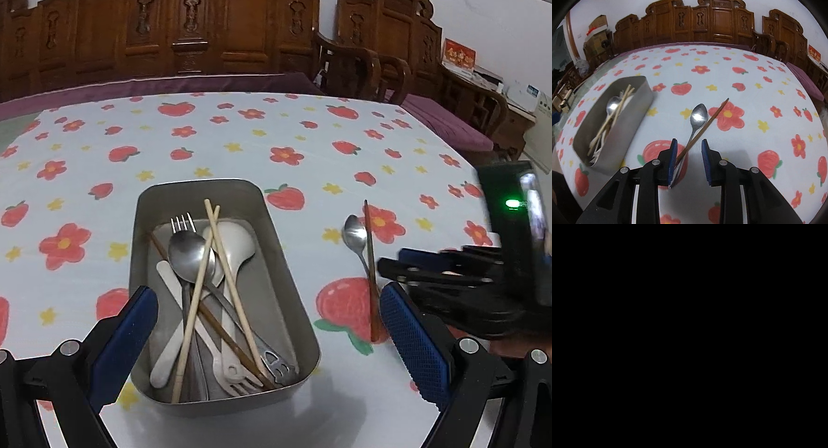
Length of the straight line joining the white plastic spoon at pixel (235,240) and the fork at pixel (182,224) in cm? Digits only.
5.4
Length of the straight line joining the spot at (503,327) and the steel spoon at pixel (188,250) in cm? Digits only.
24.2
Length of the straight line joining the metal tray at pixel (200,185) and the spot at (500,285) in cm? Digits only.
27.5
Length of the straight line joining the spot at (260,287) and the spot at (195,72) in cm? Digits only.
117.2
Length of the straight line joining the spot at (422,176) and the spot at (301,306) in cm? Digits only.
38.6
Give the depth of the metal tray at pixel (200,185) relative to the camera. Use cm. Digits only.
28.5
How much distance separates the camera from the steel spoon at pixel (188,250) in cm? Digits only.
23.8
